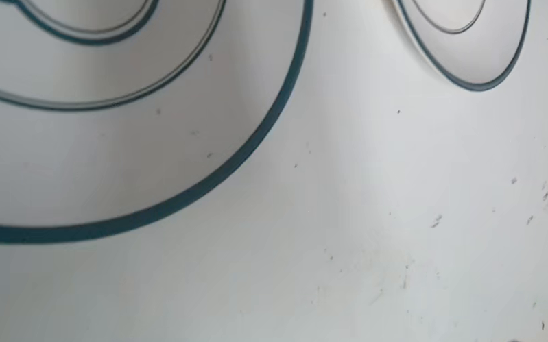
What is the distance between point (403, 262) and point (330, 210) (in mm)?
67

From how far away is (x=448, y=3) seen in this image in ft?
0.899

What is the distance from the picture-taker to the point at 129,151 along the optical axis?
6.16 inches

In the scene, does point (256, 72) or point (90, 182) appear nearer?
point (90, 182)

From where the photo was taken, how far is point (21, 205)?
135mm

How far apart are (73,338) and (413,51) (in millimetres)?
212

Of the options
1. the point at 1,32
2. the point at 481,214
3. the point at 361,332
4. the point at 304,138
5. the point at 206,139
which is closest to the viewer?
the point at 1,32

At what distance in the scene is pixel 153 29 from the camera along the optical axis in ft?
0.536

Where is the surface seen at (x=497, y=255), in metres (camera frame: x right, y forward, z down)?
(0.162, 0.331, 0.055)

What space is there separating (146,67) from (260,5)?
0.053m

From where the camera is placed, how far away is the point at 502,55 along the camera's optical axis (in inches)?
11.75

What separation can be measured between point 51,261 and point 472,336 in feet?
0.871

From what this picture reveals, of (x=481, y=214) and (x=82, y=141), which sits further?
(x=481, y=214)

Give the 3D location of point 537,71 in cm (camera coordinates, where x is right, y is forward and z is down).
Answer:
(22.5, 36.8, -8.0)

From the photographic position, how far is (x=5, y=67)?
0.138 meters

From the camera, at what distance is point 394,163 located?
0.255m

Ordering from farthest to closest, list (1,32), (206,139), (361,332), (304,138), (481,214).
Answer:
(481,214), (361,332), (304,138), (206,139), (1,32)

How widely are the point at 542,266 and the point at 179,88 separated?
1.141 ft

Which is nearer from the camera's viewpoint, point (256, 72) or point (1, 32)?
point (1, 32)

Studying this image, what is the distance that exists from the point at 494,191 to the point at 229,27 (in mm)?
239

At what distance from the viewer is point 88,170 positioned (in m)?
0.148

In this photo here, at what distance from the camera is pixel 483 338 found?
32.1cm

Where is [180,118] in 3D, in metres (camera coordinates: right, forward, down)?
(-0.033, 0.168, -0.019)
